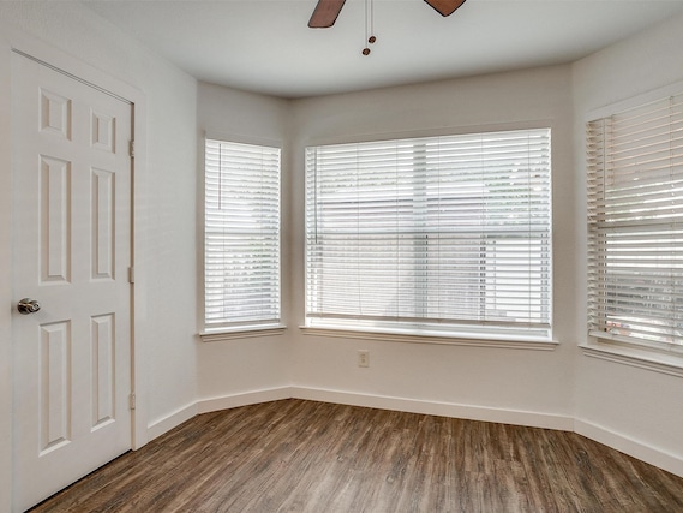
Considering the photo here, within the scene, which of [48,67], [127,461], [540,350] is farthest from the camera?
[540,350]

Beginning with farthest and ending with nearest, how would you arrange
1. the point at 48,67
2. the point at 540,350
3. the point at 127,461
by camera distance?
the point at 540,350
the point at 127,461
the point at 48,67

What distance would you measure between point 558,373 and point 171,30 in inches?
127

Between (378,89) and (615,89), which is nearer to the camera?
(615,89)

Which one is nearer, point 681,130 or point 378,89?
point 681,130

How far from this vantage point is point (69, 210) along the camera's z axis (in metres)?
2.04

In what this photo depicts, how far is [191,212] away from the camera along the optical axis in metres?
2.95

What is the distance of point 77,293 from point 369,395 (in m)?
2.08

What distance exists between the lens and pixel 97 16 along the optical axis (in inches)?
86.4

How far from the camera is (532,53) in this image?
2.55m

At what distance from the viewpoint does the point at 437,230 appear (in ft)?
9.81

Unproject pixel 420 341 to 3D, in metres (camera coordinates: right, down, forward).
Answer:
(0.59, 0.63, 3.01)

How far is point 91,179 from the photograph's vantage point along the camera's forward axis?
7.11 ft

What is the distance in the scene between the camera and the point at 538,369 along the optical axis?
9.05 ft

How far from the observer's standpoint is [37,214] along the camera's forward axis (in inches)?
74.5

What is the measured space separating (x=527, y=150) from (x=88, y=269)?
2.80 meters

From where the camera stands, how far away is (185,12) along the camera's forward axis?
2.15 m

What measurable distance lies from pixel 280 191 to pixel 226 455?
1936 mm

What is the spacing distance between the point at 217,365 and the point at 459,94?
268 cm

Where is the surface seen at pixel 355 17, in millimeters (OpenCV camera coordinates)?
(78, -1280, 2181)

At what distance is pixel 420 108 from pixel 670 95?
1473 mm

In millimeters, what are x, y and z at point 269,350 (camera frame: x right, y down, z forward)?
(-579, 755, 3288)
